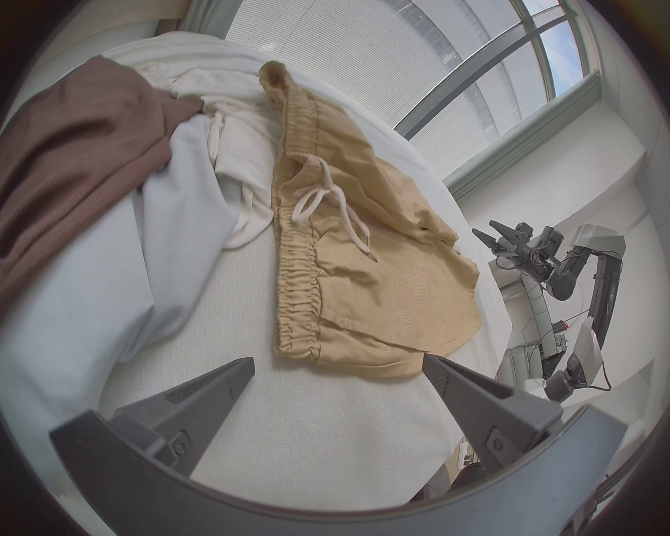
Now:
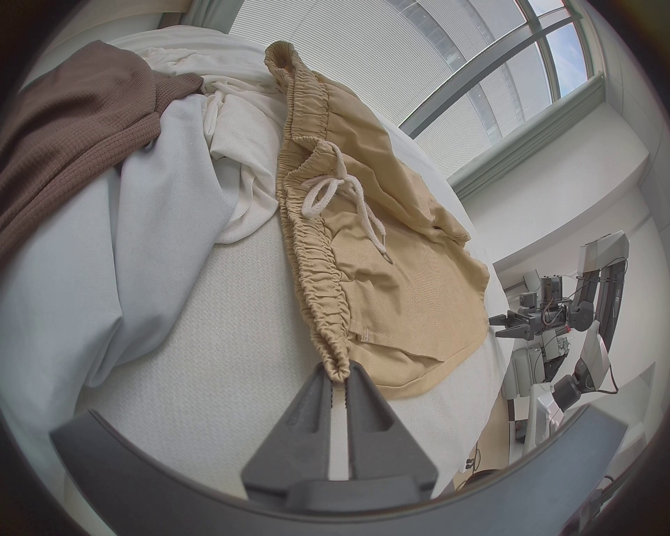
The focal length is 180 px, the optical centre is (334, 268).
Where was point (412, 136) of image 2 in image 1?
[408, 137]
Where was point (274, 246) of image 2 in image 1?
[271, 250]
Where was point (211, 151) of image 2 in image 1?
[216, 171]
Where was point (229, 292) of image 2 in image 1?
[234, 288]
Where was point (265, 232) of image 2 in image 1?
[263, 238]
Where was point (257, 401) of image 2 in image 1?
[256, 374]
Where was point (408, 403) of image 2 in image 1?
[389, 386]
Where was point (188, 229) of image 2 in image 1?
[202, 238]
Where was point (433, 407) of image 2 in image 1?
[415, 394]
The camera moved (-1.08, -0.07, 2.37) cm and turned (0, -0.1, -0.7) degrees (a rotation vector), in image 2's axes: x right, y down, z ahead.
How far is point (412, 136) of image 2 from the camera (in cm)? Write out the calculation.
In image 1: (408, 137)
Lens distortion: too large to triangulate
Depth by eye ~ 111.3 cm
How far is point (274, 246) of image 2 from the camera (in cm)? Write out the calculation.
In image 1: (271, 250)
Lens distortion: small
Without the rotation = (271, 250) rotated by (0, 0.1, 0.7) degrees = (272, 249)
Disparity in y = 249 - 246 = 3 px, too small to triangulate
Depth by eye ~ 11.7 cm
